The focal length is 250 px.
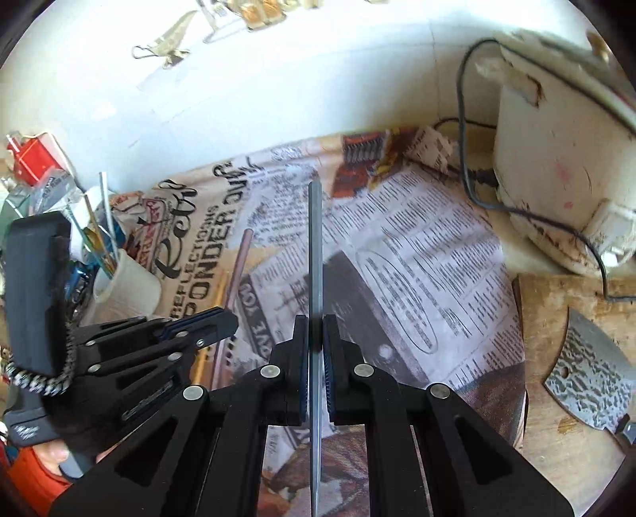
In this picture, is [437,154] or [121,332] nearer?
[121,332]

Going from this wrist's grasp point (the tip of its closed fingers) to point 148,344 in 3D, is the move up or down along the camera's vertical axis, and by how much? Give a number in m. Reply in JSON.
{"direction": "down", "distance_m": 0.022}

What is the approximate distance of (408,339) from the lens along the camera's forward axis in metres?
0.204

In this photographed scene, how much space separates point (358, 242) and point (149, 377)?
9.47 inches

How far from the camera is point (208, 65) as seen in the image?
23.8 centimetres

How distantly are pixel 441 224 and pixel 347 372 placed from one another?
9.28 inches

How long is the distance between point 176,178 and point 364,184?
1.116 ft

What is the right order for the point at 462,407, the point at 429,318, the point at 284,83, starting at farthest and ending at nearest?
the point at 284,83 → the point at 429,318 → the point at 462,407

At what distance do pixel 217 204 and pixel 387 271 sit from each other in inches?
12.37

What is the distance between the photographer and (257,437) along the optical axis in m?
0.051

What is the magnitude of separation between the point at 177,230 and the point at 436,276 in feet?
1.403

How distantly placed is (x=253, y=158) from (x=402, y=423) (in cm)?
37.8

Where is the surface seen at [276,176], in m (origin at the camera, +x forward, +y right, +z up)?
(0.392, -0.057, 0.145)

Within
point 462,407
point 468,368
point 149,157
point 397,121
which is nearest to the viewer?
point 462,407

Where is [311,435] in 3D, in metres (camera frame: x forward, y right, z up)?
(0.106, 0.000, -0.090)

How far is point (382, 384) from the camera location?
0.227ft

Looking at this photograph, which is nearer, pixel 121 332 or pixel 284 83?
pixel 121 332

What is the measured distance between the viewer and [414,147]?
0.296 m

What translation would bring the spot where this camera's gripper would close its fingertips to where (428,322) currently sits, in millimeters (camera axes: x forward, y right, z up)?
(77, 108, -19)

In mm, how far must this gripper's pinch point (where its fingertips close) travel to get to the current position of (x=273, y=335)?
132

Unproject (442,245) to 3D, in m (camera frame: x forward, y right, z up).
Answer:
(0.239, 0.142, 0.019)

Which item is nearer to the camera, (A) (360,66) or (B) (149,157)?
(A) (360,66)

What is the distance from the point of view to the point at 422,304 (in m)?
0.216

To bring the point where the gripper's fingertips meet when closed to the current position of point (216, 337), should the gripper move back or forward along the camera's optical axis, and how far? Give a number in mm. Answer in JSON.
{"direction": "forward", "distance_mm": 24}

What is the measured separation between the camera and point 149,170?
1.354 ft

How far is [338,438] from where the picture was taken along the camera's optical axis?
0.579ft

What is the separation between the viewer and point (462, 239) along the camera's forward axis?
234 mm
